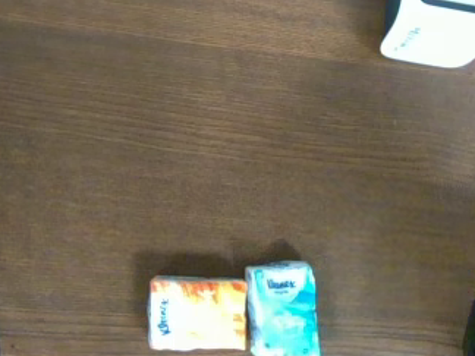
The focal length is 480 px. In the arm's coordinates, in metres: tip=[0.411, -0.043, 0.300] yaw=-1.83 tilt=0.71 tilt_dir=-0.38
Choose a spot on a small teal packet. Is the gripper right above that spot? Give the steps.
Small teal packet: pixel (280, 282)
Where the gripper would land: (198, 292)
Error right in the picture ~ 0.064 m
Error up in the picture ~ 0.009 m
Picture right, in the arm's axes = (cos(yaw), sin(yaw)) = (cos(-1.83), sin(-1.83)) = (-0.256, -0.967)
Picture up, in the arm's axes = (-sin(yaw), cos(yaw)) = (0.967, -0.256)
Move = error right * picture right + error up * picture up = 0.064 * (-0.256, -0.967) + 0.009 * (0.967, -0.256) = (-0.008, -0.064) m
Target = tip + move = (0.411, -0.043) + (-0.008, -0.064) = (0.403, -0.107) m
Length of the move = sqrt((-0.008)**2 + (-0.064)**2) = 0.064 m
Lined up (within 0.02 m)? 0.064 >= 0.02, so no
